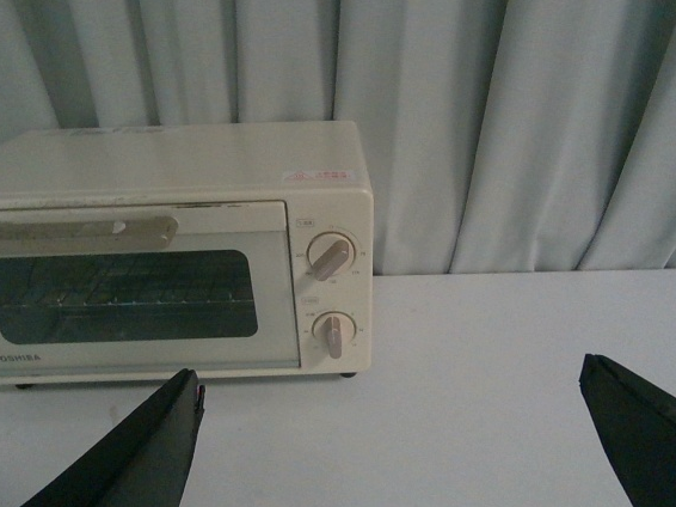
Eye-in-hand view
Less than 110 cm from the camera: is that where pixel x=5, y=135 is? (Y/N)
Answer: Y
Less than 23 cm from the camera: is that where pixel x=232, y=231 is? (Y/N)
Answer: N
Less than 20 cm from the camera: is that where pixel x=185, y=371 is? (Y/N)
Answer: Y
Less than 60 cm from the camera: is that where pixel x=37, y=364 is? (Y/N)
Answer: Y
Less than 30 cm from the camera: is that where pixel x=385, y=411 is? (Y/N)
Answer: N
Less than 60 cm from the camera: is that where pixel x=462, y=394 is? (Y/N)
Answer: Y
